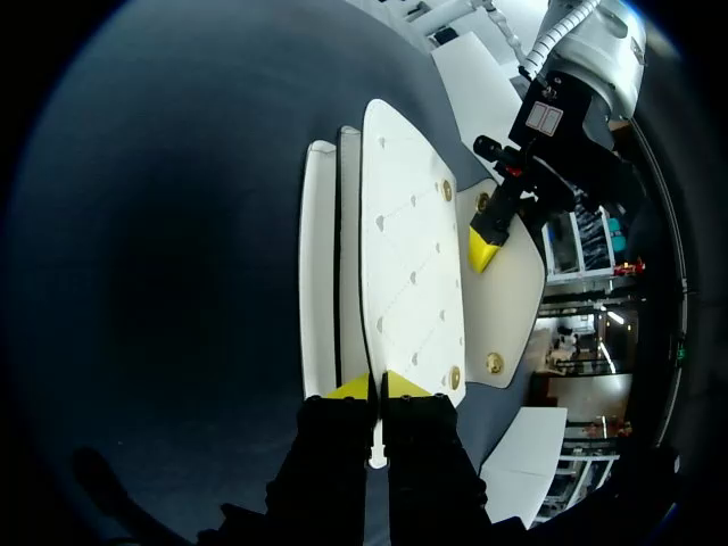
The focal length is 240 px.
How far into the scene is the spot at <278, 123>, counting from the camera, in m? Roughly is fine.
0.13

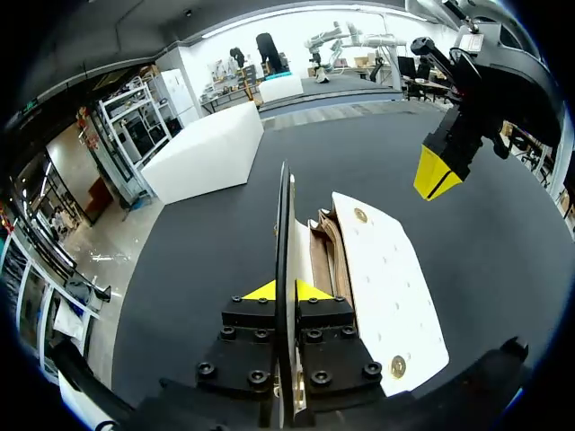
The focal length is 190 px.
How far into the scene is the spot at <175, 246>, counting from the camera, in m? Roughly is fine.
0.38

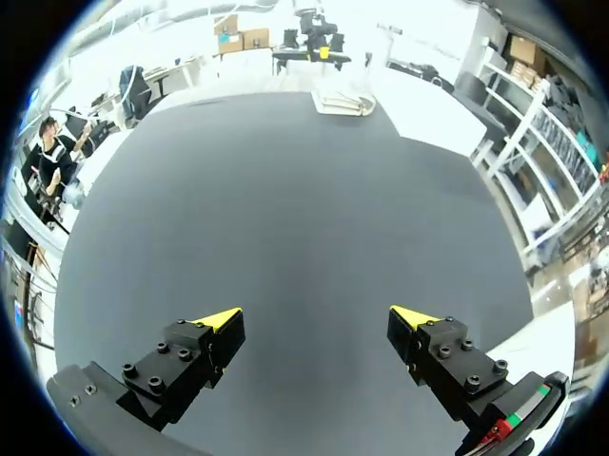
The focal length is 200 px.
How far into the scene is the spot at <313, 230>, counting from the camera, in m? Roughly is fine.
0.31

